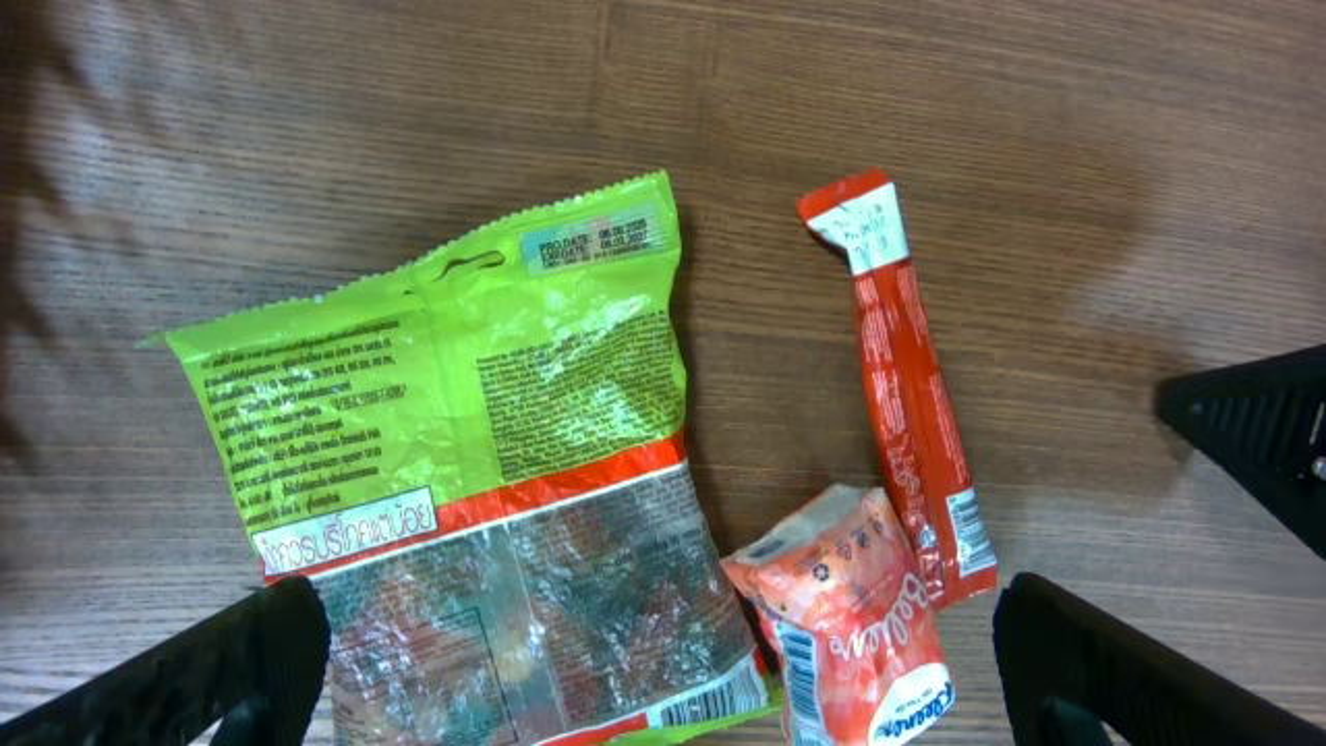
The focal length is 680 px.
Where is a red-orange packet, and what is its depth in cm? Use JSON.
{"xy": [850, 210], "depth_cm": 21.8}
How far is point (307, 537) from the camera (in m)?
0.179
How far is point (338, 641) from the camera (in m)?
0.177
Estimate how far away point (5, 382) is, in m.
0.191
